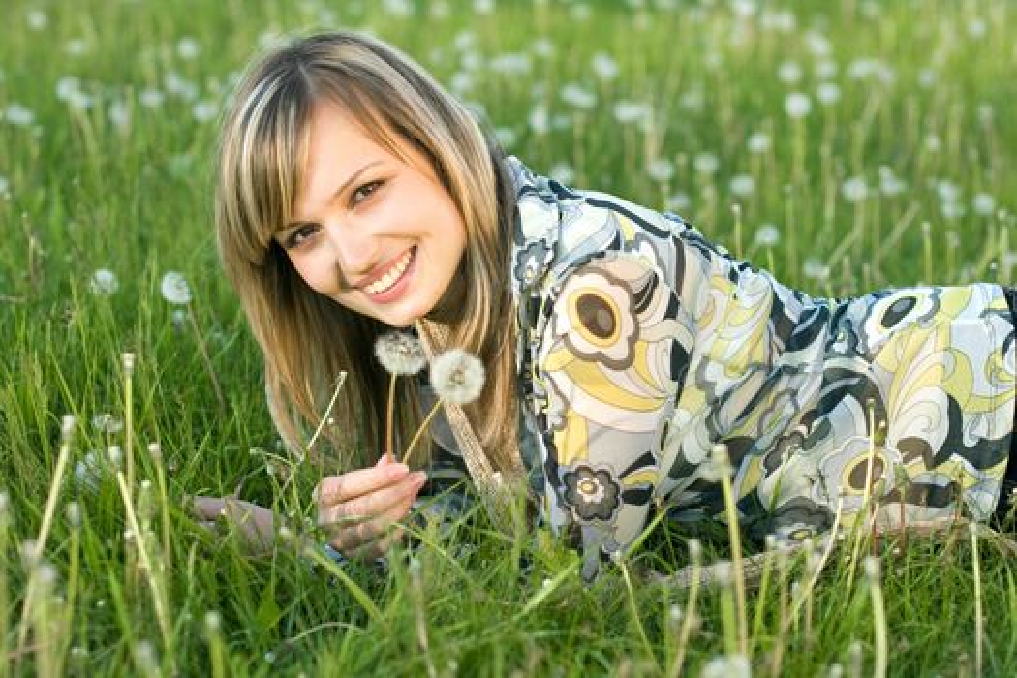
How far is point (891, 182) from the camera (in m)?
3.920
